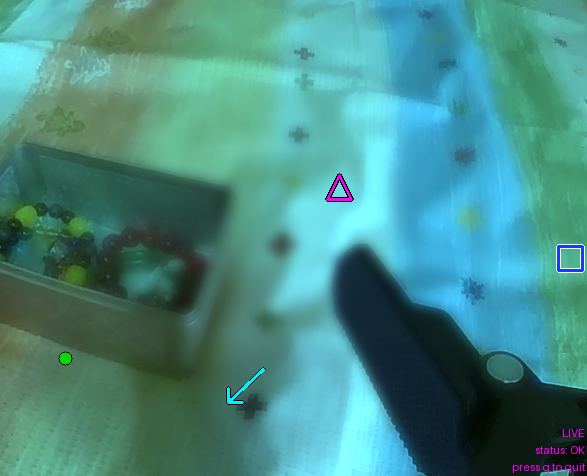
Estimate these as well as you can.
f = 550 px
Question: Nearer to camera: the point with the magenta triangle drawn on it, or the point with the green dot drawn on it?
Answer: The point with the green dot drawn on it

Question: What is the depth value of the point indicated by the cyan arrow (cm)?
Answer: Around 28.9 centimeters

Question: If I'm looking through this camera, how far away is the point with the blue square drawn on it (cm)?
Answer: Around 40.0 centimeters

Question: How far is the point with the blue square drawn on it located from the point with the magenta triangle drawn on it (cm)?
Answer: Around 19.8 centimeters

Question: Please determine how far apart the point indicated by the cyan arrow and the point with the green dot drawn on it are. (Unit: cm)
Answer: Around 9.7 centimeters

